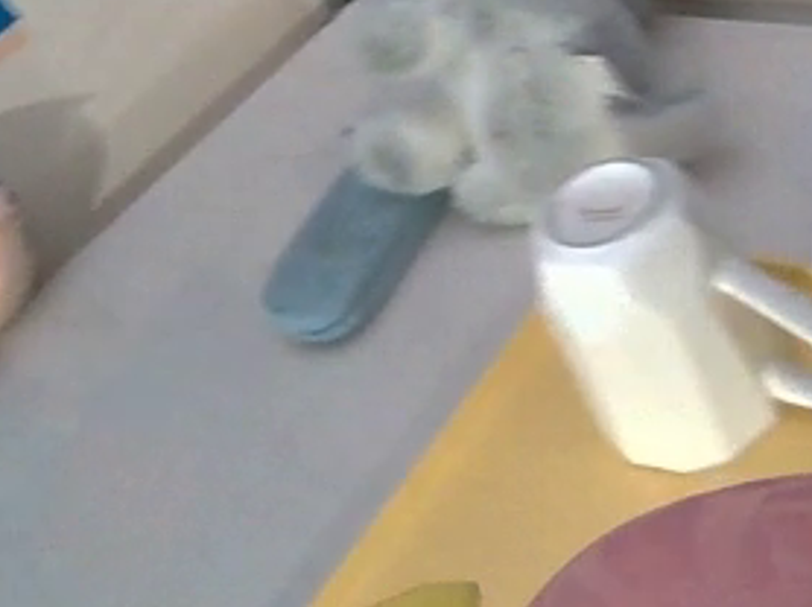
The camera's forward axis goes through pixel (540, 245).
Question: Report the vector from the camera to the grey plush toy as three numbers in cm, with axes x right, y up, z forward.
Answer: (-2.5, 8.5, 56.0)

Question: Relative to the camera, where is the white mug? Axes are x right, y up, z forward; units are cm.
Answer: (3.9, -2.4, 40.5)

